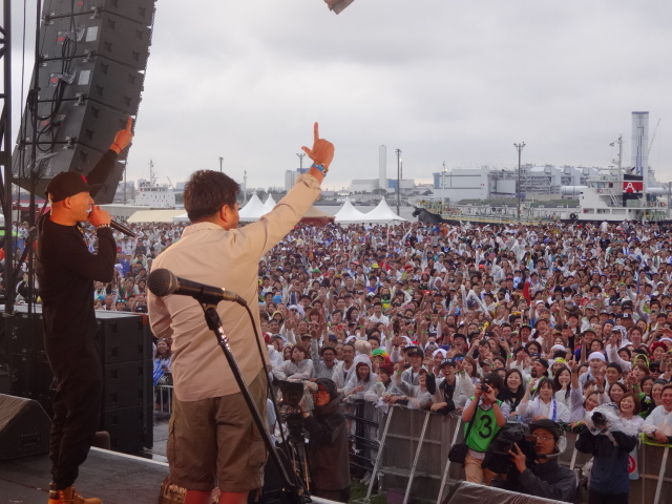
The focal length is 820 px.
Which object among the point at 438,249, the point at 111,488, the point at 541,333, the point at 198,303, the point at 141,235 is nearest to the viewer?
the point at 198,303

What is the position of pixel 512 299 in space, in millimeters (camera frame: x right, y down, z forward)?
(2790, 753, 13008)

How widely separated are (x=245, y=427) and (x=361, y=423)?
5007mm

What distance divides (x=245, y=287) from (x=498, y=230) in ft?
90.4

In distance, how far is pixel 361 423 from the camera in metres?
7.43

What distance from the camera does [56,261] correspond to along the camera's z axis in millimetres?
3178

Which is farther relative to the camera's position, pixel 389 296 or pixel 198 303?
pixel 389 296

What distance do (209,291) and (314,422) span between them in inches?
174

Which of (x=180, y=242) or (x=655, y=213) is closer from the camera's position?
(x=180, y=242)

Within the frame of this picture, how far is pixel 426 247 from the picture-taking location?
22984 millimetres

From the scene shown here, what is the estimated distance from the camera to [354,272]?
725 inches

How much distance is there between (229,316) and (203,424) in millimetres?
352

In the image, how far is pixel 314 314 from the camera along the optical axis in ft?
35.3

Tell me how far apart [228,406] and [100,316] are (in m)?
2.79

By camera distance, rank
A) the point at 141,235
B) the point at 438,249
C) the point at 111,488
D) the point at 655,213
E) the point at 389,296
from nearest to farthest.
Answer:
the point at 111,488 → the point at 389,296 → the point at 438,249 → the point at 141,235 → the point at 655,213

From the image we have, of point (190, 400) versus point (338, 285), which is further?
point (338, 285)

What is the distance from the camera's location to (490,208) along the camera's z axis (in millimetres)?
67750

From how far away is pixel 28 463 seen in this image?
438 centimetres

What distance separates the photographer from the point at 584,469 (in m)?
5.74

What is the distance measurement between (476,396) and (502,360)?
2063 mm

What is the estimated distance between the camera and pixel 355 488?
23.9 feet

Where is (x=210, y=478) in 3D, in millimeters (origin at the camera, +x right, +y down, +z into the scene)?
(-401, 723, 2637)

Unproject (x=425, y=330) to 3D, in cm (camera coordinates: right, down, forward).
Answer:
(118, 102, 1080)
